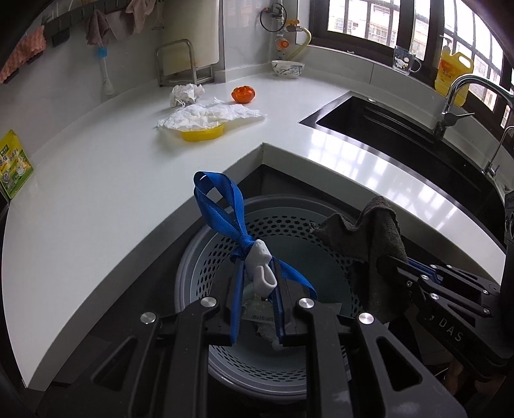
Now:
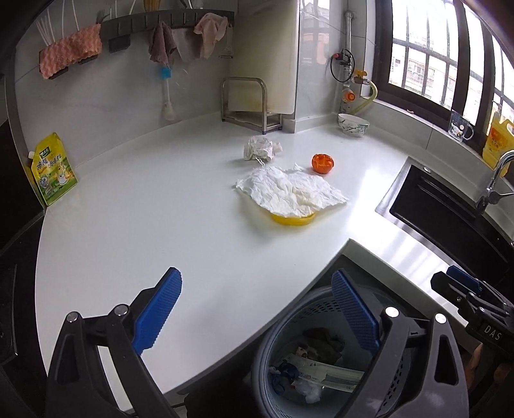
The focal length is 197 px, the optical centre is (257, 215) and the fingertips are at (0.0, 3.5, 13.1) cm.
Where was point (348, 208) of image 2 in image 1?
[266, 122]
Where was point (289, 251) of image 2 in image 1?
[194, 158]
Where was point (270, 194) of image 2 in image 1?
[182, 119]
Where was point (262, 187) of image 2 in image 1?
[176, 117]
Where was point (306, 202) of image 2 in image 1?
[215, 118]
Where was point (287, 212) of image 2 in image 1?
[193, 126]
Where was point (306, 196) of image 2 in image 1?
[216, 114]
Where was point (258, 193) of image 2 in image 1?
[171, 121]
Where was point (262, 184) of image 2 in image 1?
[177, 115]
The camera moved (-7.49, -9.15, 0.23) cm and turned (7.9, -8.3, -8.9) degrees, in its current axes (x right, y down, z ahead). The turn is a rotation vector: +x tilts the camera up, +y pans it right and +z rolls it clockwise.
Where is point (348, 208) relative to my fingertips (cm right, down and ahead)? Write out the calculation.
In image 1: (266, 122)
Lens distortion: too large to triangulate
Depth by eye ≈ 30.8 cm
Right of the camera ≈ 15.4 cm
Down from the camera ≈ -1.3 cm
From the fingertips = (right, down, depth) − fingertips = (15.4, -1.3, 30.8) − (0.0, 3.5, 13.1) = (15.4, -4.8, 17.7) cm
If I closed now, would that point be between the fingertips? no
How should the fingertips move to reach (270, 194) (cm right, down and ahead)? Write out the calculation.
In image 1: (182, 119)
Lens distortion: too large to triangulate
Depth by eye ≈ 29.2 cm
Right of the camera = (x − centre x) × depth / focal length = (270 − 257) × 29.2 / 197 = 1.9 cm
Down from the camera = (y − centre y) × depth / focal length = (194 − 215) × 29.2 / 197 = -3.1 cm
From the fingertips = (right, down, depth) − fingertips = (1.9, -3.1, 29.2) − (0.0, 3.5, 13.1) = (1.9, -6.6, 16.1) cm
If I closed now, would that point be between the fingertips? no
